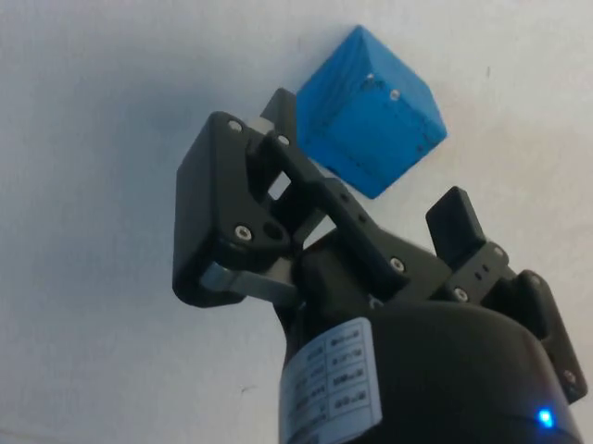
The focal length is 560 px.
What distance is the spot at (5, 377) from the camera at in inches? Just the number. Answer: 18.0
Check whether the distance from the camera to the spot at (208, 384) is below 10 in. Answer: No.
How far back from the lens is the spot at (14, 125) in inches? Just the number. Answer: 11.9
Order the spot at (43, 265) and the spot at (45, 166) by distance to the camera: which is closest? Answer: spot at (45, 166)
Could you tell me how far apart the spot at (45, 166) and the spot at (14, 125) really are in inches? Just the number. Answer: 1.1
The spot at (104, 55) is less than 20 in from camera, true? Answer: Yes.
How much distance separates the camera from the spot at (86, 40) in inches? Just the number. Answer: 10.7
